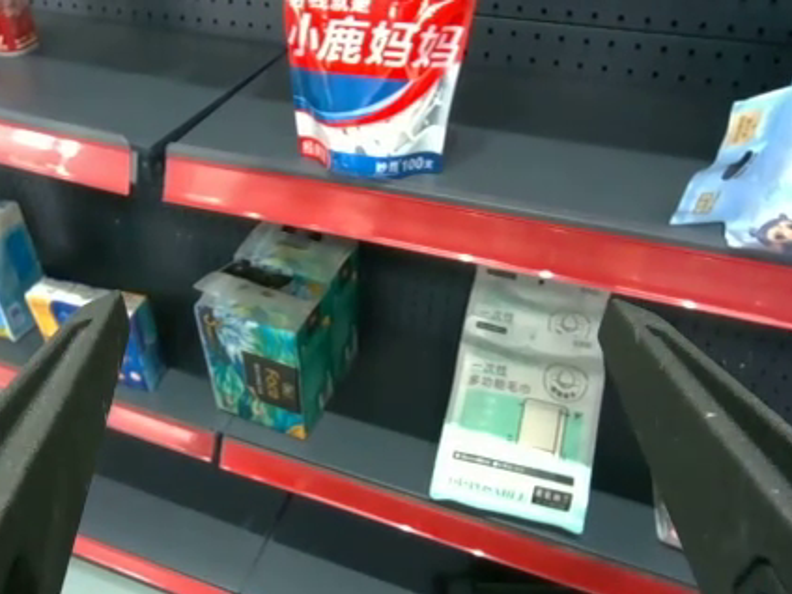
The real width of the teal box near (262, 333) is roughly 14.6 centimeters.
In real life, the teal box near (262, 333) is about 21.4 centimeters long.
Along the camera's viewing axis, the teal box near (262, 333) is 66.0 centimeters out.
